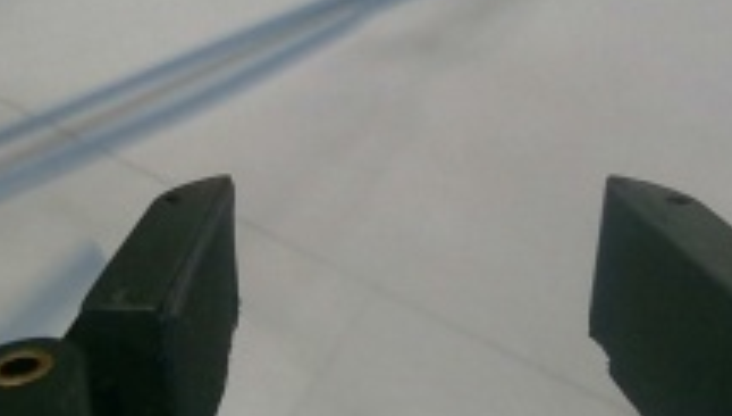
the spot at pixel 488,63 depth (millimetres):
245
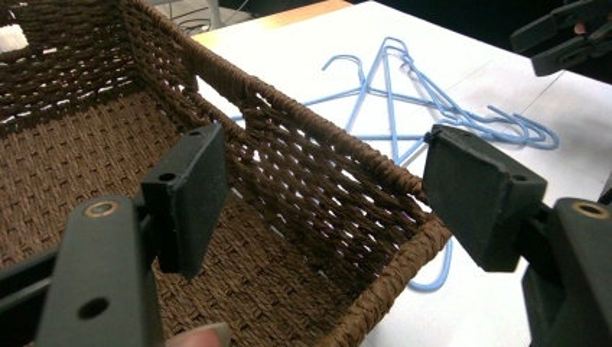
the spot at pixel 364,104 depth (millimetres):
392
